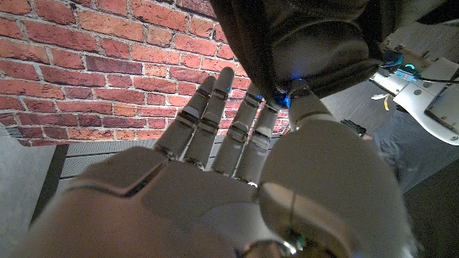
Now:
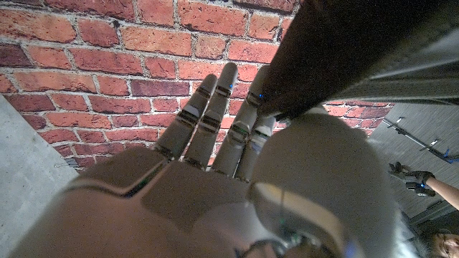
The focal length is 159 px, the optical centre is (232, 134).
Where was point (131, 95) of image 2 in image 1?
[86, 69]
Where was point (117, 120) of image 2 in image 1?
[70, 91]
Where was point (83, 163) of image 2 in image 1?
[28, 134]
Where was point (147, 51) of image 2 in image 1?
[102, 33]
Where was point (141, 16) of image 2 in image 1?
[97, 4]
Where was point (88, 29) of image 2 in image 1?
[44, 6]
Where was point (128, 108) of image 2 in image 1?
[82, 81]
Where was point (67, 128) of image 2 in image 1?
[11, 96]
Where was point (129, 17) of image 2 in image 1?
[86, 3]
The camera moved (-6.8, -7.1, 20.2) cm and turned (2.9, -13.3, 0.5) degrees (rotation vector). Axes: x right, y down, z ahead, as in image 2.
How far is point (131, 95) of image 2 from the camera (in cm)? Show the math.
Same point in image 1: (86, 69)
Lens distortion: small, but non-square pixels can throw off triangulation
Estimated depth ≈ 53.6 cm
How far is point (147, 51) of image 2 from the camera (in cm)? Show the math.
Same point in image 1: (102, 33)
Lens distortion: small, but non-square pixels can throw off triangulation
Estimated depth ≈ 46.5 cm
